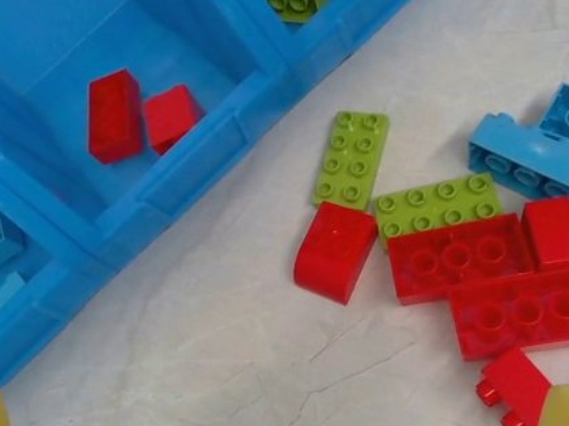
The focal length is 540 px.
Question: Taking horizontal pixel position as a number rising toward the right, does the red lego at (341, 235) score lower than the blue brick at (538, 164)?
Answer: yes

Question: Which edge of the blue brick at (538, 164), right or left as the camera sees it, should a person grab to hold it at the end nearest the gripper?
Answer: left

